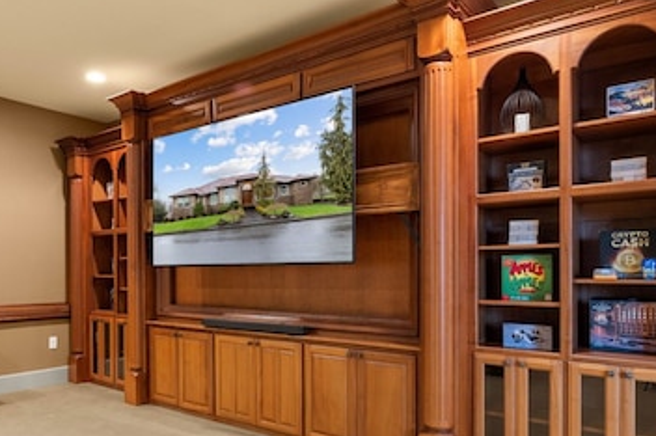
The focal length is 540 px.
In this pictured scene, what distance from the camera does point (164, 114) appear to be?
181 inches

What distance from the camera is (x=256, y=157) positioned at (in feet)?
12.8

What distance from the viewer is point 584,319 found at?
120 inches

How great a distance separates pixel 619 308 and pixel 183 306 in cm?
326

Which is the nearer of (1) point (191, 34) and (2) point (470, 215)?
(2) point (470, 215)

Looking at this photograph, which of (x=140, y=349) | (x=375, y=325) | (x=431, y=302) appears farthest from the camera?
(x=140, y=349)

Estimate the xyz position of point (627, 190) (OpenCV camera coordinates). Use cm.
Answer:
(140, -11, 282)

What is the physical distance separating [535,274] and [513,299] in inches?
6.8

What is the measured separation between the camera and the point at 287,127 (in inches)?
148

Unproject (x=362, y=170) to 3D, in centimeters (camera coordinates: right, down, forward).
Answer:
(20, -28, 351)

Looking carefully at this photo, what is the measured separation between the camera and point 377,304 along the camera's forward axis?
3684mm

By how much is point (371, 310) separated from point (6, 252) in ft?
12.1

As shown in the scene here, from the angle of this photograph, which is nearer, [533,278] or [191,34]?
[533,278]

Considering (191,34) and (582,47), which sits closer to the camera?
(582,47)

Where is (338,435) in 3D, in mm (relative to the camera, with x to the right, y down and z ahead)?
(61, 1415, 3389)

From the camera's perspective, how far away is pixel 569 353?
9.38ft

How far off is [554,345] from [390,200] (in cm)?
121

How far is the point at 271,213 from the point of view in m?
3.79

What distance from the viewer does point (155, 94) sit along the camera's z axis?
4565 millimetres

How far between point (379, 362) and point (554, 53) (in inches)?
75.7

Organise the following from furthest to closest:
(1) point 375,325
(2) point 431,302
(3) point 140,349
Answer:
1. (3) point 140,349
2. (1) point 375,325
3. (2) point 431,302

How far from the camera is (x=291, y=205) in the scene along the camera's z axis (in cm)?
369

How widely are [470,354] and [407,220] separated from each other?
2.92 ft
